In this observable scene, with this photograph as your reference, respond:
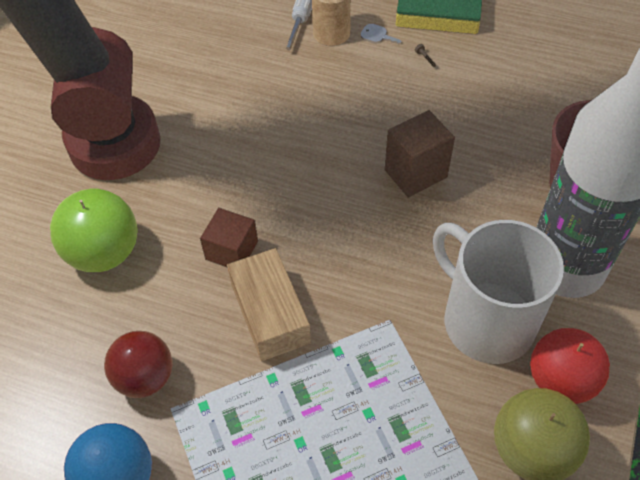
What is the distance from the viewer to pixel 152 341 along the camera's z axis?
66.1cm

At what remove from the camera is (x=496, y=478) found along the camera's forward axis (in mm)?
643

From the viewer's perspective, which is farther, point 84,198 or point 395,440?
point 84,198

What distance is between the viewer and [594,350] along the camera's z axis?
642mm

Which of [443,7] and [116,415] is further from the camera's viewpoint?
[443,7]

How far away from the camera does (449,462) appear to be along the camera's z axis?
2.134 ft

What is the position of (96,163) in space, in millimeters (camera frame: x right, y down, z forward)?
(-224, -77, 793)

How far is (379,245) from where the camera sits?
0.77 m

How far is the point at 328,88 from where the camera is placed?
0.89 m

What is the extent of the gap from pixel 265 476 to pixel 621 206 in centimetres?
35.5

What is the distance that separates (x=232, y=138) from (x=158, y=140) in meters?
0.08

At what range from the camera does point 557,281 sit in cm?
62.5

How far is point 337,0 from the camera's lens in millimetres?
872

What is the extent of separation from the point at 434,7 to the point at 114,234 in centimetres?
46.3

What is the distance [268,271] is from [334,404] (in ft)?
0.43

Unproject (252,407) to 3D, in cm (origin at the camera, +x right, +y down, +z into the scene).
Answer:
(-5.8, 14.4, 68.0)

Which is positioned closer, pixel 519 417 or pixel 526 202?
pixel 519 417

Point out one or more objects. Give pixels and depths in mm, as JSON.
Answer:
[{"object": "cube", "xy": [228, 237], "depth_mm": 731}, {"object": "ball", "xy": [138, 364], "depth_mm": 646}]
